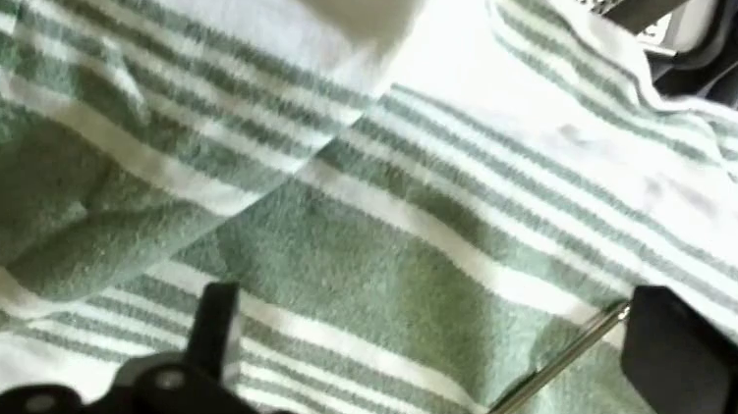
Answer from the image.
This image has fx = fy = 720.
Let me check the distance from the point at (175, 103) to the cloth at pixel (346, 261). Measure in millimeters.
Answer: The cloth at pixel (346, 261) lies at a distance from the point at (175, 103) of about 99 mm.
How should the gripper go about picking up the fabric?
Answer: Pinch a raised fold of it between the fingers and lift gently so it doesn't snag.
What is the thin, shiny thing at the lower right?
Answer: It is a slender metallic rod, though exactly what it's for isn't clear from this view.
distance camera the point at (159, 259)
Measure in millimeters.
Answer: The camera sees the point at (159, 259) at a depth of 254 mm.
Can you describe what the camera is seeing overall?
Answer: A rumpled green and white striped cloth fills most of the view, with a fold running across it. Black gripper parts show along the bottom edge and lower right, near a thin metallic rod. Some dark and pale items are partly visible in the top right corner.
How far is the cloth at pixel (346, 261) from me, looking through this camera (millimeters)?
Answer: In this image, the depth of the cloth at pixel (346, 261) is roughly 301 mm.
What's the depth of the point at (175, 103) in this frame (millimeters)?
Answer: From the viewpoint of this photo, the point at (175, 103) is 246 mm away.
